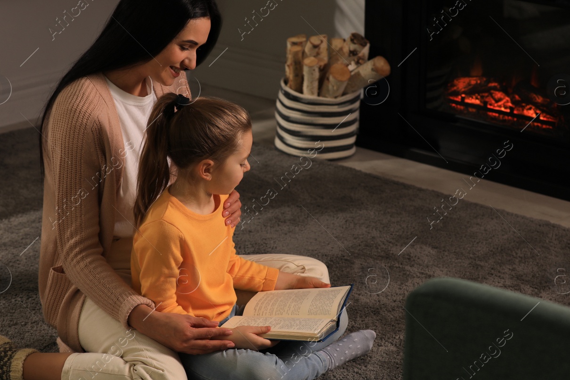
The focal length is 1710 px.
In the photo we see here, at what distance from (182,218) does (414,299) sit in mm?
1242

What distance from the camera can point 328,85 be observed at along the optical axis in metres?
6.27

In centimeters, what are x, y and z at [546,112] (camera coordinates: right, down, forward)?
(90, -27, 587)

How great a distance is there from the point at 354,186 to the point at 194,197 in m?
2.59

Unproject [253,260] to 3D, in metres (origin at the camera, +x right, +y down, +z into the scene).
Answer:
(-0.07, 0.16, 3.87)

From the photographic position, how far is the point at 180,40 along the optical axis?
3.20 m

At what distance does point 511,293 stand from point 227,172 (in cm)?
132

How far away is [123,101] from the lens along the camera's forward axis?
11.0 feet

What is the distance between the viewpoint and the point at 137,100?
340 centimetres

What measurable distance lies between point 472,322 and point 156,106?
138 cm

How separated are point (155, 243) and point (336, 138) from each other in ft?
10.7

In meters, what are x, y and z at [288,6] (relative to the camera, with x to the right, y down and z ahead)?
(0.01, -0.80, 7.52)

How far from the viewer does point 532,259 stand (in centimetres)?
468

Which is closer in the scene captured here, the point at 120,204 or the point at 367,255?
the point at 120,204

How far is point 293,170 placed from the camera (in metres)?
6.11

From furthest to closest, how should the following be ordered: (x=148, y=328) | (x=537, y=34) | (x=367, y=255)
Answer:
1. (x=537, y=34)
2. (x=367, y=255)
3. (x=148, y=328)

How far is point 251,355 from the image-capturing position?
3257 mm

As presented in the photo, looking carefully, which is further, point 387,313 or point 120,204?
point 387,313

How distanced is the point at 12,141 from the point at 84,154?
3.48 meters

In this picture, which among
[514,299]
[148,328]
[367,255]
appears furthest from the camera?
[367,255]

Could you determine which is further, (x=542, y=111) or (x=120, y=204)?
(x=542, y=111)

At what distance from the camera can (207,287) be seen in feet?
10.7

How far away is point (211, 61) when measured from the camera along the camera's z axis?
8.27 metres
